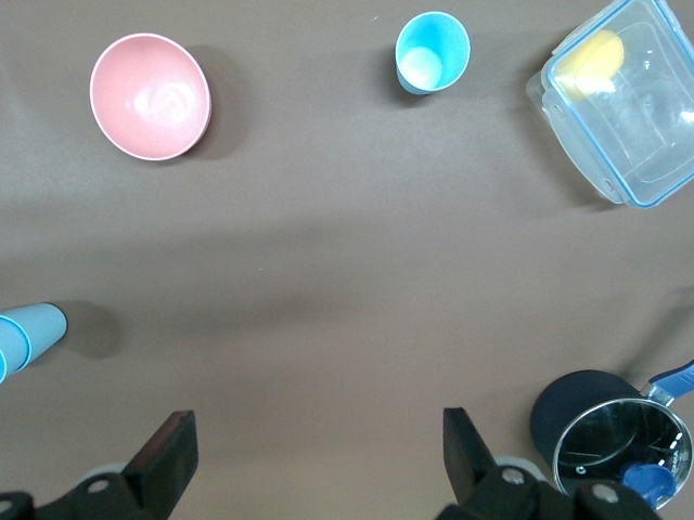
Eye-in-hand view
3D dist the surface at (579, 52) to the surface at (360, 98)	0.246 m
the surface at (360, 98) camera range	0.513 m
lens-to-surface at (191, 442) distance	0.144 m
